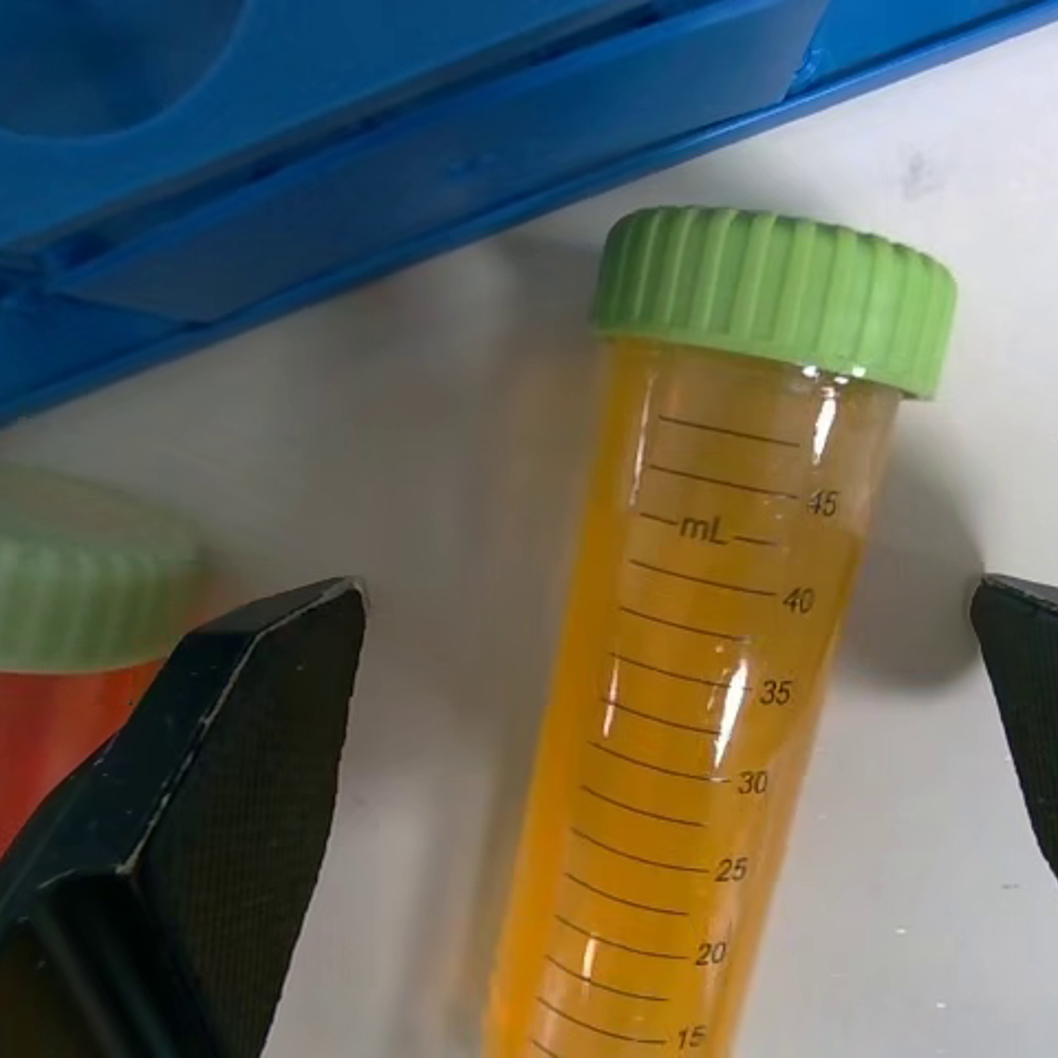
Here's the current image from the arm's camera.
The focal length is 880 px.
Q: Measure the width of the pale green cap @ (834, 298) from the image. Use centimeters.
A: Looks like 1.2 cm.
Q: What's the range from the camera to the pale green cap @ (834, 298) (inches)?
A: Around 3.1 in.
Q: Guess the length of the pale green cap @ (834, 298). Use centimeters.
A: Around 3.4 cm, longest side.
